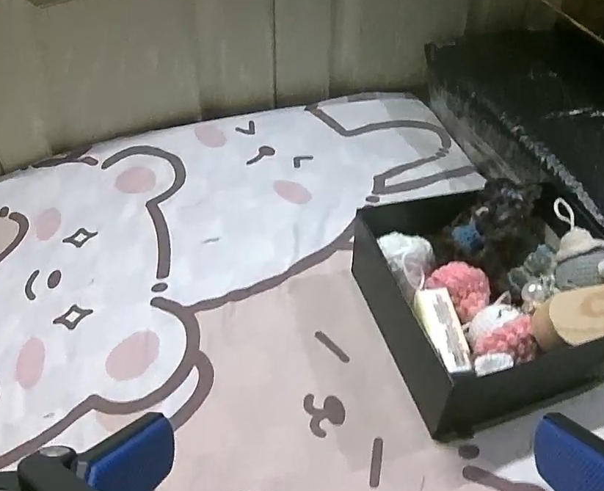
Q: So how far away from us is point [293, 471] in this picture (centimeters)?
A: ~34.2 cm
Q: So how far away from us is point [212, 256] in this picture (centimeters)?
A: ~49.2 cm
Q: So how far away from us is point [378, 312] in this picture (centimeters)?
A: ~42.5 cm
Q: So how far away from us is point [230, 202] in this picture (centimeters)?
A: ~54.6 cm
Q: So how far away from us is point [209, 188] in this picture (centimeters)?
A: ~56.2 cm
